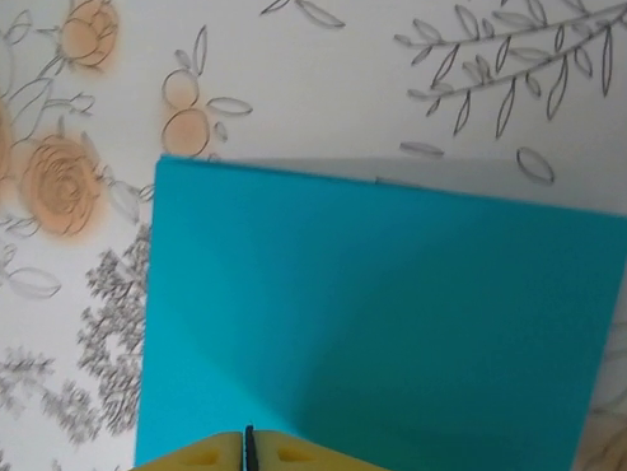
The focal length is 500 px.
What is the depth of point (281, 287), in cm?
10.4
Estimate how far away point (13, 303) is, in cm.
15.0
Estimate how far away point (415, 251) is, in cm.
9.0
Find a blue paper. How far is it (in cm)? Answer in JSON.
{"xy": [411, 330], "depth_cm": 9.2}
